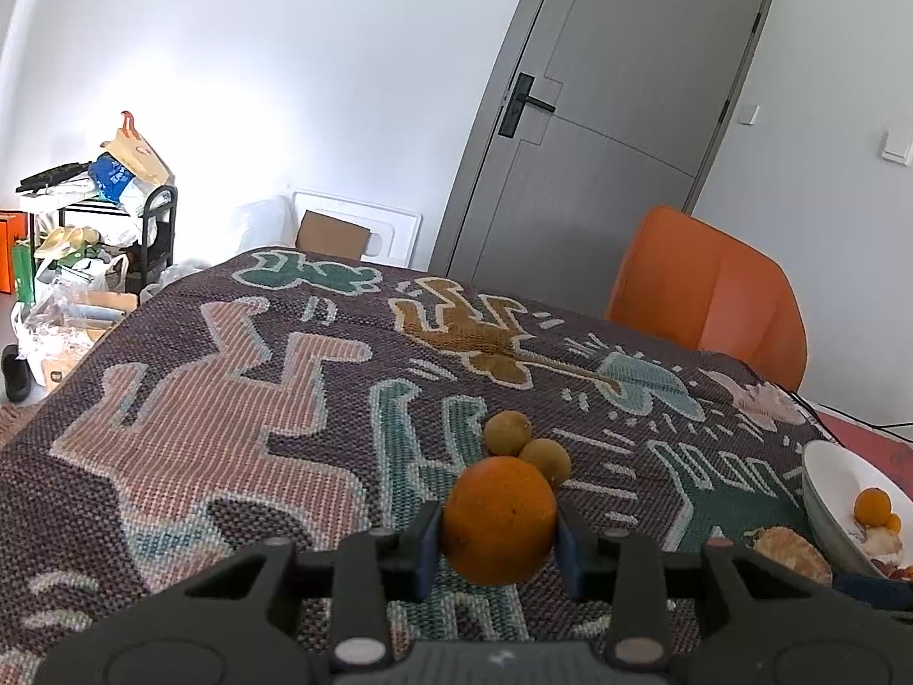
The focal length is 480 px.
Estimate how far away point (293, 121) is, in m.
1.287
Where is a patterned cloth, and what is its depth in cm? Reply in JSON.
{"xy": [284, 391], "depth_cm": 24.8}
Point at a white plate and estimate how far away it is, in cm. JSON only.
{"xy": [834, 472], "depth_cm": 35.4}
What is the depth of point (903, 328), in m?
0.783
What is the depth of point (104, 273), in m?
1.011
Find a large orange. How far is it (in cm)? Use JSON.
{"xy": [500, 507], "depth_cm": 12.3}
